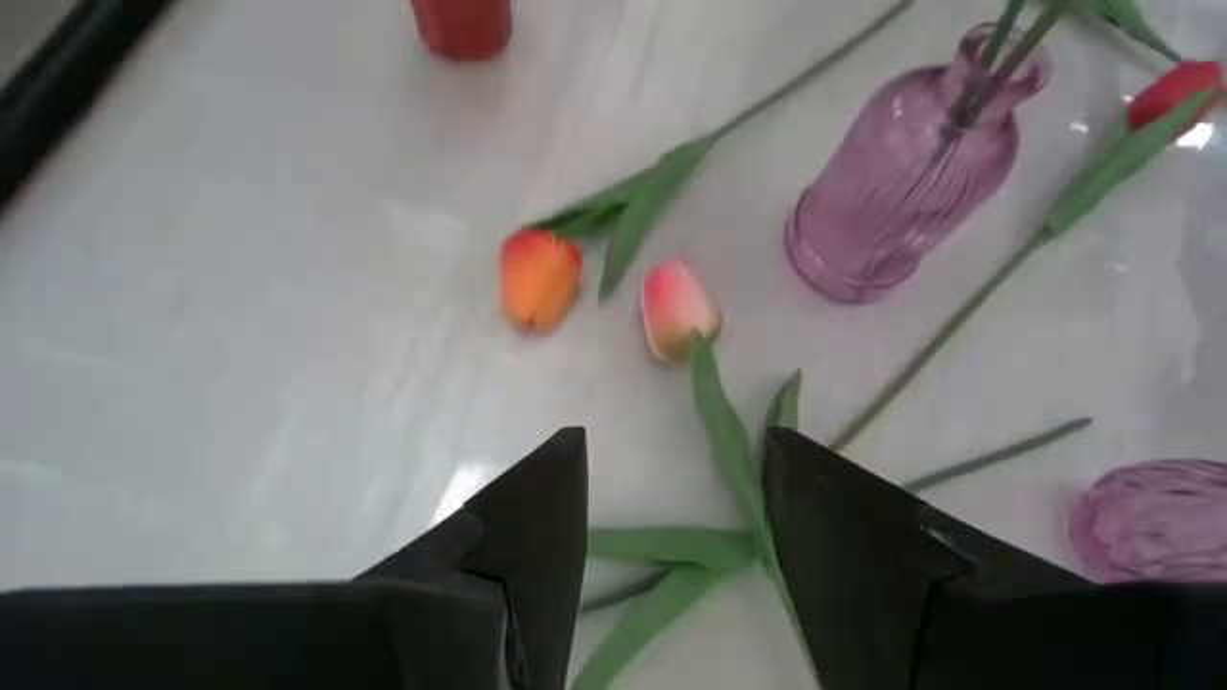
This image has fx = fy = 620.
1. Tell me if the pink tulip at pixel [679, 309] would slide into a 5.9 cm opening without touching the sides.
Yes
2. Wider than 5 cm? I mean the orange tulip at pixel [543, 257].
No
3. Camera distance of the ribbed purple vase at pixel [917, 165]? Tell me briefly.
Roughly 22.4 cm from the viewpoint.
